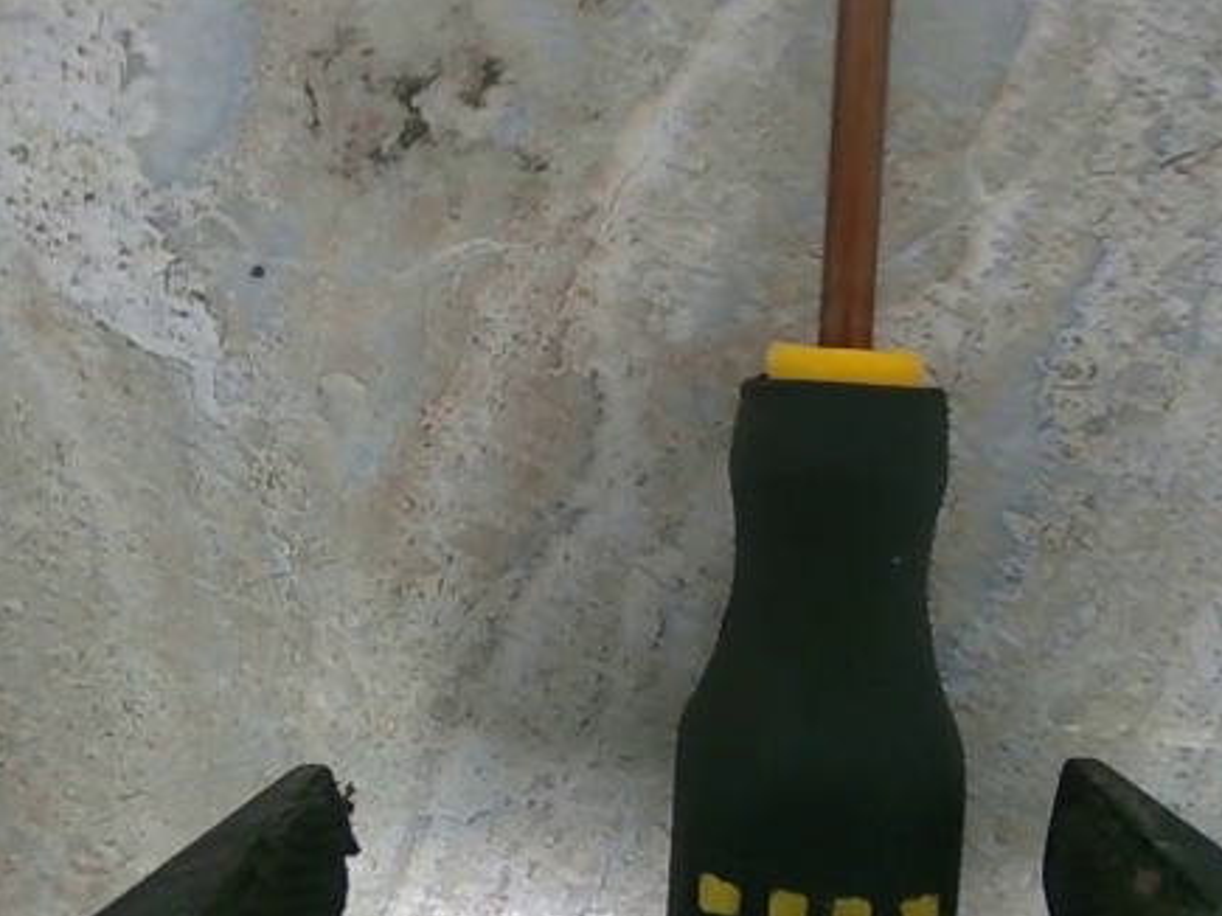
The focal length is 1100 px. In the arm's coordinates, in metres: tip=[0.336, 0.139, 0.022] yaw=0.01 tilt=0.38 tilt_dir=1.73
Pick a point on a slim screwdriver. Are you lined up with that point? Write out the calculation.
Slim screwdriver: at (818, 779)
Where the gripper would land: (699, 824)
Gap right in the picture ≈ 0.010 m
Gap up in the picture ≈ 0.007 m
Picture right, in the arm's axes = (cos(yaw), sin(yaw)) = (cos(0.01), sin(0.01)) = (1.000, 0.010)
Picture up, in the arm's axes = (-sin(yaw), cos(yaw)) = (-0.010, 1.000)
Move = gap right * picture right + gap up * picture up = 0.010 * (1.000, 0.010) + 0.007 * (-0.010, 1.000) = (0.010, 0.007) m
Target = tip + move = (0.336, 0.139) + (0.010, 0.007) = (0.346, 0.146) m
Length of the move = sqrt(0.010^2 + 0.007^2) = 0.012 m
Lined up (within 0.02 m)? 0.012 < 0.02, so yes
